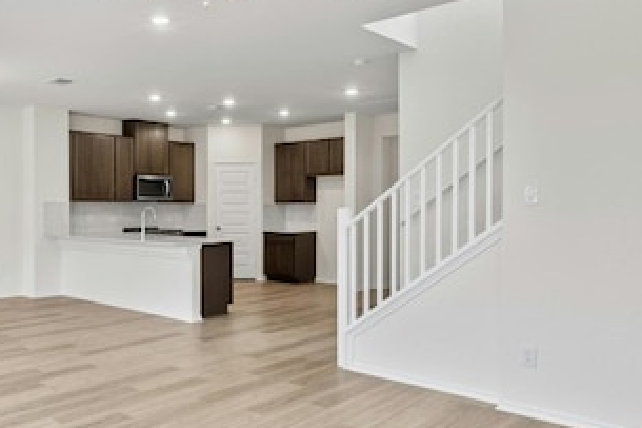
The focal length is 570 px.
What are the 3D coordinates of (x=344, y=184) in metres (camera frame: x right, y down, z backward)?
(0.27, -0.49, -9.64)

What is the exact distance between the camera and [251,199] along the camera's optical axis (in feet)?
32.6

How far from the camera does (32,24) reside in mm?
4116

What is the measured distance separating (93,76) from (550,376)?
5107 millimetres

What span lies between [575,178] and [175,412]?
283 cm

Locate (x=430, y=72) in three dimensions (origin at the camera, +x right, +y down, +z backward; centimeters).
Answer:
(91, -126, -539)

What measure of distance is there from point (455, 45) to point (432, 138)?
2.67 ft

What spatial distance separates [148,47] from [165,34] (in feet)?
1.38

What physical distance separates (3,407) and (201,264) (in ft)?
10.5

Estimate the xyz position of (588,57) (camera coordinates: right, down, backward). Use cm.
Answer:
(149, -91, -372)

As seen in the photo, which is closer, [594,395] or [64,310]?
[594,395]

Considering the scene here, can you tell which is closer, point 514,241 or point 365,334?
point 514,241

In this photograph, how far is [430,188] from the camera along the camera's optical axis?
5.33 metres

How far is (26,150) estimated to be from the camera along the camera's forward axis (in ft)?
24.7

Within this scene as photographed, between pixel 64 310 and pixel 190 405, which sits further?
pixel 64 310

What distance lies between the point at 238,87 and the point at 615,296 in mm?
4612

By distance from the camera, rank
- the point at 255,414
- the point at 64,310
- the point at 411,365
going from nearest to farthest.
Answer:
the point at 255,414 < the point at 411,365 < the point at 64,310

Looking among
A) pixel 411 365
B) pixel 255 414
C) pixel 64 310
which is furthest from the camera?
pixel 64 310

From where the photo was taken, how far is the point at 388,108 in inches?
341

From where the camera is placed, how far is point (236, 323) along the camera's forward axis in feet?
20.8

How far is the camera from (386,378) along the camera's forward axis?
4.52 m

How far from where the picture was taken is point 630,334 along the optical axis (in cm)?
361

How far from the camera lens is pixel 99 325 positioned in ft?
19.3
